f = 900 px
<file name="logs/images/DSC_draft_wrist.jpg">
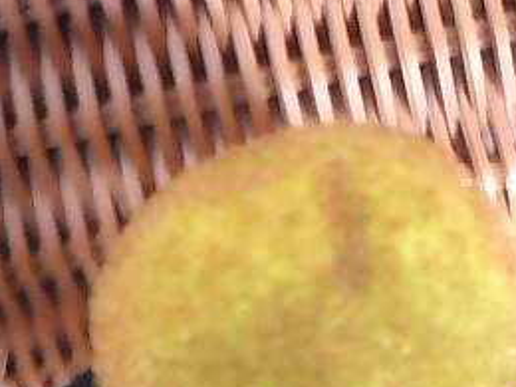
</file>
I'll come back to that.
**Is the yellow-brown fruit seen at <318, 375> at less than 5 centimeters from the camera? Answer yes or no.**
No.

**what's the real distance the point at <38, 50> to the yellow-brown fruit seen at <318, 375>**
8.7 centimeters.

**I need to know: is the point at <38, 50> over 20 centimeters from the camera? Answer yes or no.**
No.

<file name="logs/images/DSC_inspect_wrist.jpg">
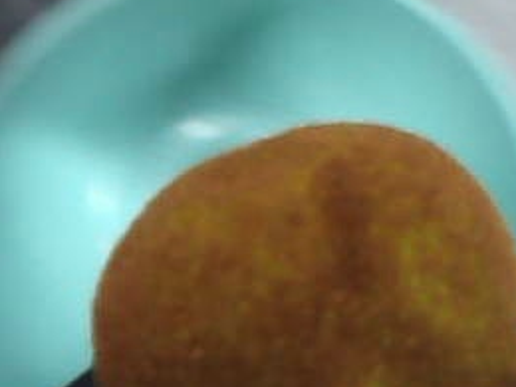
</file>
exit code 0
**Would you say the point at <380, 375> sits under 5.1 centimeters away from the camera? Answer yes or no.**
No.

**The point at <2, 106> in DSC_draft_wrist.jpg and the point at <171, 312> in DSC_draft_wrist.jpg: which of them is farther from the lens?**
The point at <2, 106> in DSC_draft_wrist.jpg.

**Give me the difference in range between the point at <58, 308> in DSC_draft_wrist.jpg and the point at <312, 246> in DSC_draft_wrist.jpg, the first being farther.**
7.3 centimeters.

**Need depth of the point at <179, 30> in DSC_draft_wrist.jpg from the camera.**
15.1 centimeters.

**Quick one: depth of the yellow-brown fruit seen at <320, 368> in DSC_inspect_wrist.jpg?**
9.6 centimeters.

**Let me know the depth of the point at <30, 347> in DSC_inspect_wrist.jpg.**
19.2 centimeters.

